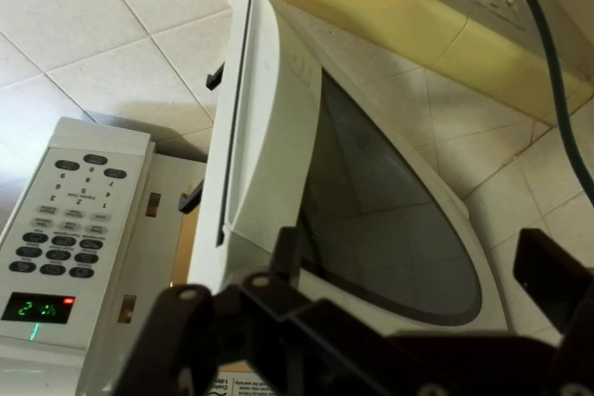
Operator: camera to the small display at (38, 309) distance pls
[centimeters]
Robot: 27.5
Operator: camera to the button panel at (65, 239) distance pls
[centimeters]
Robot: 30.8
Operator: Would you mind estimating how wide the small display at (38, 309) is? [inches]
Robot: 0.8
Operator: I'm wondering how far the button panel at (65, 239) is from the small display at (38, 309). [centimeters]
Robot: 5.6
